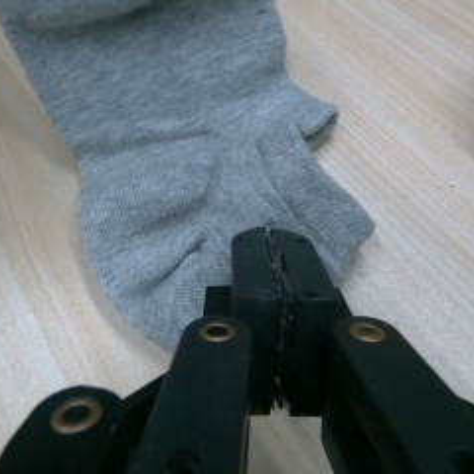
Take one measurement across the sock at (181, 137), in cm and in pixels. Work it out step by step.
Physical size ≈ 7.3 cm
Edge pixels: (81, 176), (303, 92)
Apparent size = √((303 − 81)² + (176 − 92)²) = 237 px
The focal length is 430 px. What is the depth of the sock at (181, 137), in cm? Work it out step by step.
Depth = focal length × physical size ÷ apparent size = 430 × 7.3 ÷ 237 = 13.2 cm
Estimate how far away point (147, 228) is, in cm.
11.1
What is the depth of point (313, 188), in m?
0.11
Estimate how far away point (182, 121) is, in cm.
12.8
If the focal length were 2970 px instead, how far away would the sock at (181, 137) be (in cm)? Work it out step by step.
Depth = focal length × physical size ÷ apparent size = 2970 × 7.3 ÷ 237 = 91.5 cm
